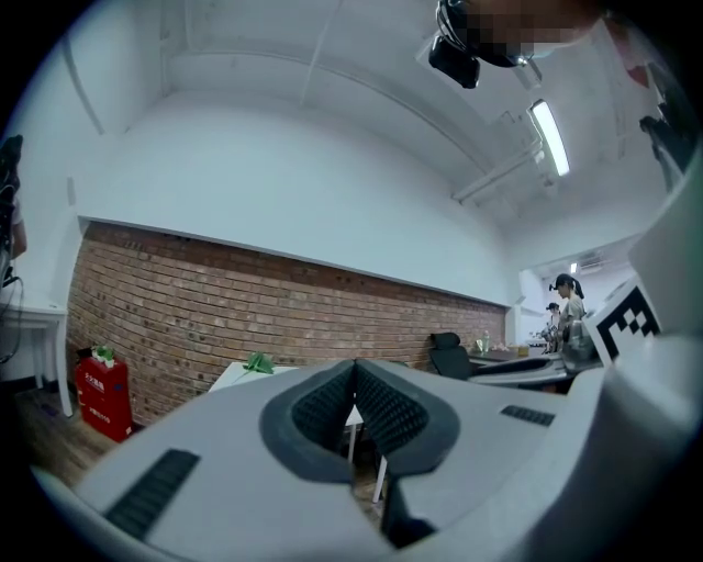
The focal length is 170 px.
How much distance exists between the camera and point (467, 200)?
206.3cm

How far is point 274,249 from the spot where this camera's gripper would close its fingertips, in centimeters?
92.5

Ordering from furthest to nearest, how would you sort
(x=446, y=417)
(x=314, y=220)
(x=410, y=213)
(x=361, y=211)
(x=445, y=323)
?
(x=445, y=323) > (x=410, y=213) > (x=361, y=211) > (x=314, y=220) > (x=446, y=417)

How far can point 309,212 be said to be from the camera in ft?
3.34

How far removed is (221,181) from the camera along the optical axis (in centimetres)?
80.0

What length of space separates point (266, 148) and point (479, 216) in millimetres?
2984

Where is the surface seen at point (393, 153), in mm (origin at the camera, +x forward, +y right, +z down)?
(1549, 468, -1412)

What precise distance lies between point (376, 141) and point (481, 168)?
4.945ft

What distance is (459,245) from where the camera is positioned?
1.71m

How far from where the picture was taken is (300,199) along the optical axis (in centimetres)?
100.7

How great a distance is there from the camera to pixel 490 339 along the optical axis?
6.430ft

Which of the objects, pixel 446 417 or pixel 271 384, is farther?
pixel 271 384

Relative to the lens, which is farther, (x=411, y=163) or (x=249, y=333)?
(x=411, y=163)

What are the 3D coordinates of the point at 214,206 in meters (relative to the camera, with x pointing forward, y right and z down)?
(0.770, -0.810, -0.433)

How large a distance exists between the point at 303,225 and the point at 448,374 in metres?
1.52

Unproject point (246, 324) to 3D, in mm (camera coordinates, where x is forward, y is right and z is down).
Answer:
(869, -621, 264)

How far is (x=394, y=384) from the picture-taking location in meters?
0.07

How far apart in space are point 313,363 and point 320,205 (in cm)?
104.5

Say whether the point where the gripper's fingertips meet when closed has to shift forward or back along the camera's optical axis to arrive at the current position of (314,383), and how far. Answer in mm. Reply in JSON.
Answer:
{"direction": "back", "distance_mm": 35}

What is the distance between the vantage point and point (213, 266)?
0.84 meters

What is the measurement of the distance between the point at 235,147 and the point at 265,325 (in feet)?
4.20

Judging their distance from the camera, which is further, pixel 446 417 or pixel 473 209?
pixel 473 209

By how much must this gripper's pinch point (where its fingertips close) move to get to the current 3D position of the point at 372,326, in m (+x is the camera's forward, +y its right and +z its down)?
(1.094, 0.151, 0.296)

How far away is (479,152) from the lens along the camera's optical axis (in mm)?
1475

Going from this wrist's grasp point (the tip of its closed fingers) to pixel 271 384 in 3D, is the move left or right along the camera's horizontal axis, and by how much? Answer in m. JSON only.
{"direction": "left", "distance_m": 0.049}

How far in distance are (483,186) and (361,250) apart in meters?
2.01

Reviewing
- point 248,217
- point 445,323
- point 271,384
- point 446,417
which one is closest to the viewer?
point 446,417
